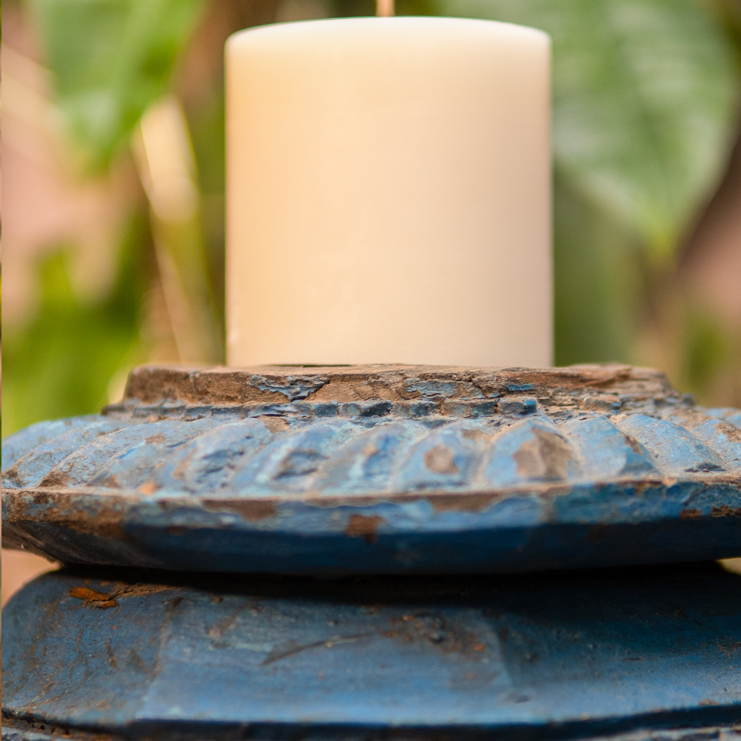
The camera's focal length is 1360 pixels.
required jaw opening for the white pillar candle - 7.2 centimeters.
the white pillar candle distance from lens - 30.3 centimeters.
